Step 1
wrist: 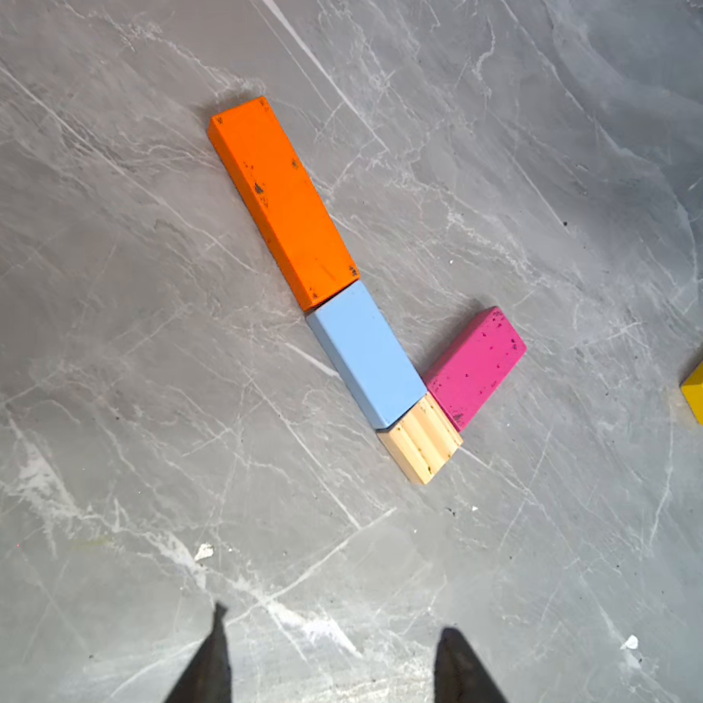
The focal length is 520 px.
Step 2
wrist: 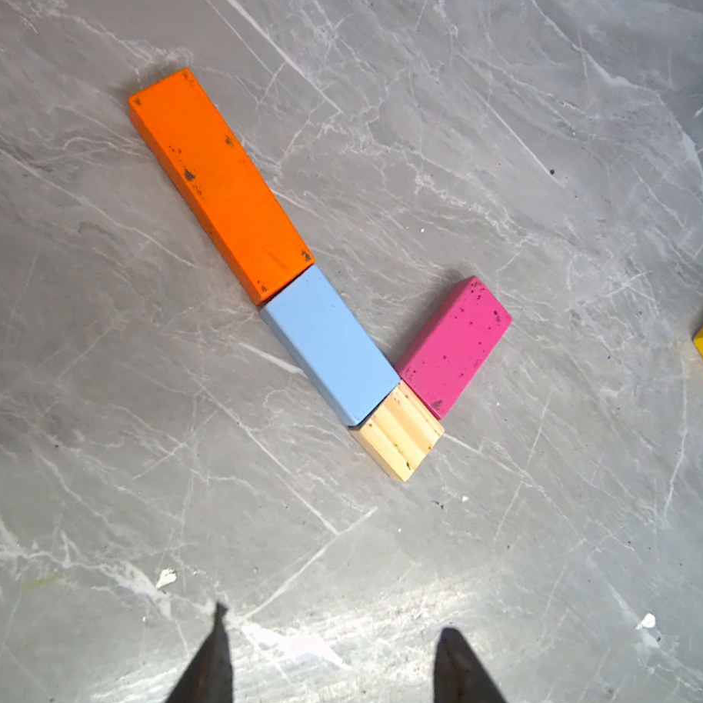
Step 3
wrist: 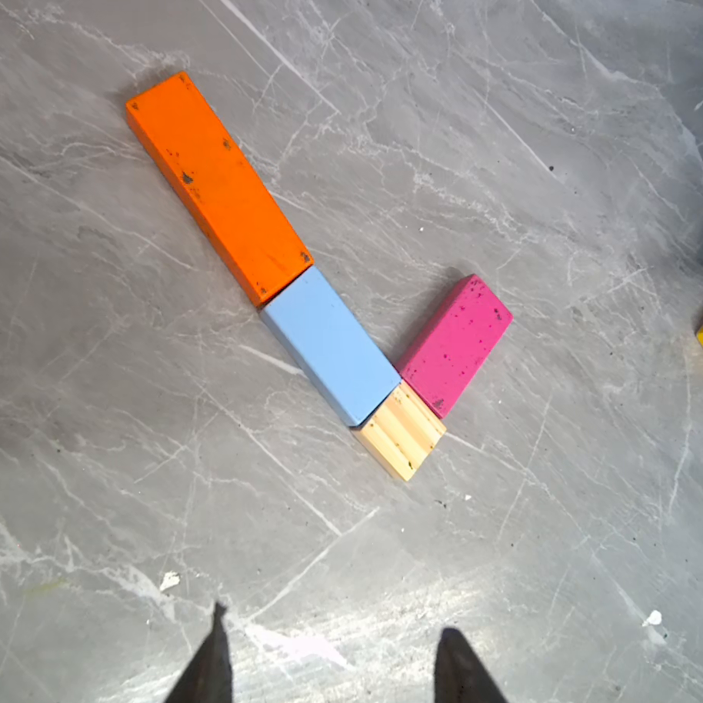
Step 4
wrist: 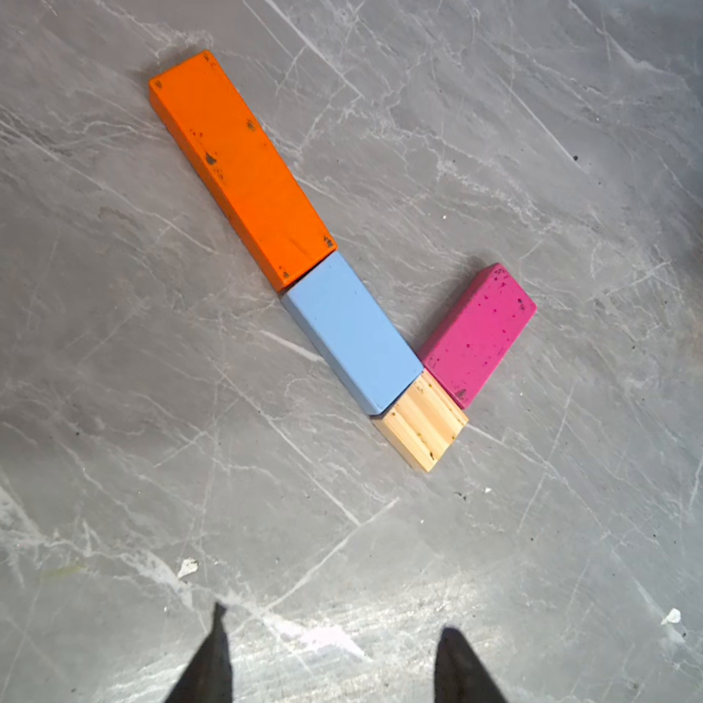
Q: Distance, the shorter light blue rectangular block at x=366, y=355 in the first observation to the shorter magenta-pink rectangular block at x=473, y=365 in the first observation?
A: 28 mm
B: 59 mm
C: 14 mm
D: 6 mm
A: B
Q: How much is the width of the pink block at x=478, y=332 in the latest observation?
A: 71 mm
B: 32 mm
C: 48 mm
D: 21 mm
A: B
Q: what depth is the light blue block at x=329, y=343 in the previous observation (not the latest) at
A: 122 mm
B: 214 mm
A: B
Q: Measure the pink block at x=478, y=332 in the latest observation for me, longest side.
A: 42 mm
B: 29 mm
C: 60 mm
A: C
